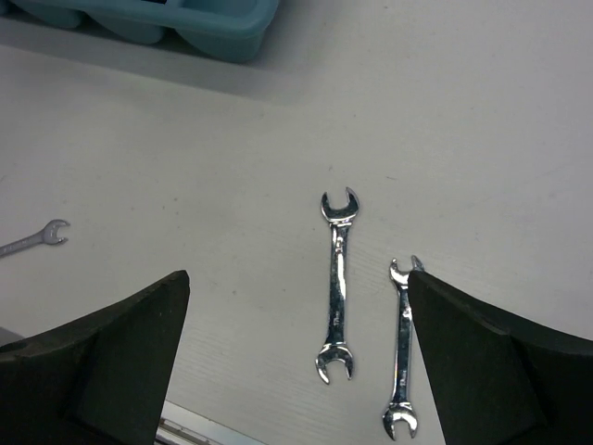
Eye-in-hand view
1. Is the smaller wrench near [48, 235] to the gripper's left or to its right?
Left.
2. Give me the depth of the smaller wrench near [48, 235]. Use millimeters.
400mm.
